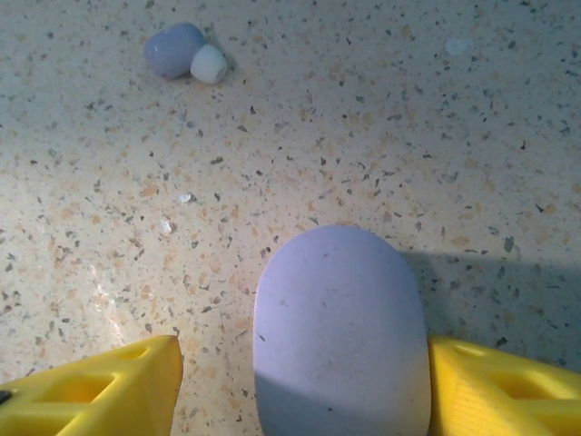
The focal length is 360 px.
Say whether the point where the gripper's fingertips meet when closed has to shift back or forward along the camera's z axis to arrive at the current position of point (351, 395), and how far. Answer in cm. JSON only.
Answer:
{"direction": "back", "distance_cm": 1.7}

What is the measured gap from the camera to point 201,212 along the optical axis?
11.6 centimetres

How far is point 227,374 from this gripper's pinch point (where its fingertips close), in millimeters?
25

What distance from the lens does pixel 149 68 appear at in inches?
5.15

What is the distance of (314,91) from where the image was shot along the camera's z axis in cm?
12.5

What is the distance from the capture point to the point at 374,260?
0.280 feet

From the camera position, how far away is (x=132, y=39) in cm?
13.4

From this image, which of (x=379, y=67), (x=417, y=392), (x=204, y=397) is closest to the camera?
(x=417, y=392)

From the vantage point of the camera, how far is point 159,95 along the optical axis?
0.13 meters

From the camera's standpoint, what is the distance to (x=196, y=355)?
106mm

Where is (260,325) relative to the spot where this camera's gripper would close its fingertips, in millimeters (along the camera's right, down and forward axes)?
(-9, -10, -9)

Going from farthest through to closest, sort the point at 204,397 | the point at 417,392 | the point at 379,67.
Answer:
1. the point at 379,67
2. the point at 204,397
3. the point at 417,392

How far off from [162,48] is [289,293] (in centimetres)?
9.2

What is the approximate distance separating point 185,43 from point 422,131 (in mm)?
85

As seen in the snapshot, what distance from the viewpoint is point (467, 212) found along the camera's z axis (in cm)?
11.2

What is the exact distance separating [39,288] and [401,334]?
11.1cm

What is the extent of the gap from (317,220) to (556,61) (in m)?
0.10

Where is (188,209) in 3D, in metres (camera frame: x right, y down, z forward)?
(-0.034, -0.004, 0.117)

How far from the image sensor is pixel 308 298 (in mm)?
82

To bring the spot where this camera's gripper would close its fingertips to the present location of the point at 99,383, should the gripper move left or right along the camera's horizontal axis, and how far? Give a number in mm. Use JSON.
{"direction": "left", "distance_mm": 40}

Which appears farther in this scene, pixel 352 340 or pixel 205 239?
pixel 205 239

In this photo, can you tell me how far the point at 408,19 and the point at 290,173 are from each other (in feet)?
0.24

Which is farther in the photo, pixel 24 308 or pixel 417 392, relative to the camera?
pixel 24 308

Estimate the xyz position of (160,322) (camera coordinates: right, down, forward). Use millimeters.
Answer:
(-40, 31, 108)

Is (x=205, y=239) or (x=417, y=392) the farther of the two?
(x=205, y=239)

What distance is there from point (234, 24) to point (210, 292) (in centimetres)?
10.0

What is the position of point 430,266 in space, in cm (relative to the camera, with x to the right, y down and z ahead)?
(4.3, 1.4, 10.9)
